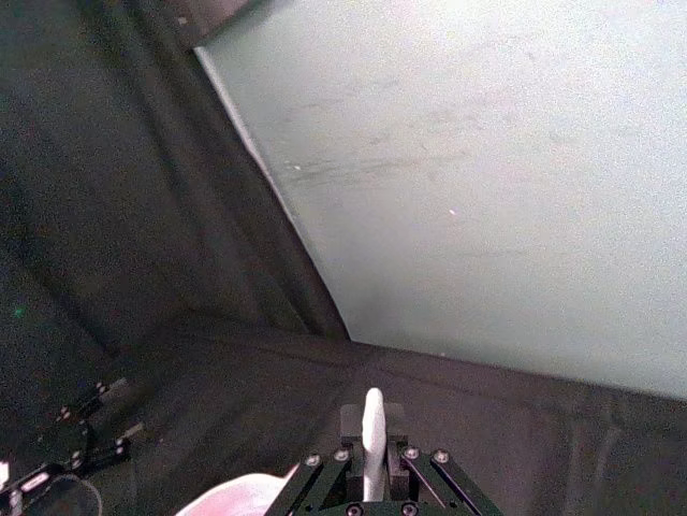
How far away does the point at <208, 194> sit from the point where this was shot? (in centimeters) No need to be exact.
90
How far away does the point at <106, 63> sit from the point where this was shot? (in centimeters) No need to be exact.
76
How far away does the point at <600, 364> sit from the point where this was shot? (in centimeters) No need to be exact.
76
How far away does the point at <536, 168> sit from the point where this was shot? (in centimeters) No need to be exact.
62
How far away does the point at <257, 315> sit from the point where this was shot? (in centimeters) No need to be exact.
102
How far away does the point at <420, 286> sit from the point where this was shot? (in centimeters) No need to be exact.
90
